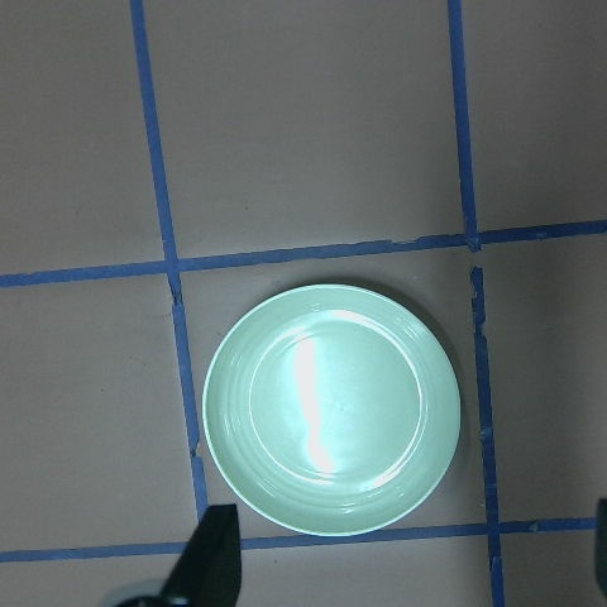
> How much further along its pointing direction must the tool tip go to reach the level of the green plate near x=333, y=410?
318 millimetres
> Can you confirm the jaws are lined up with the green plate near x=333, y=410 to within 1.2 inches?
no
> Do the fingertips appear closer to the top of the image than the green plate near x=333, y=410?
no
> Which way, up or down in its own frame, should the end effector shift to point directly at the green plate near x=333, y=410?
down
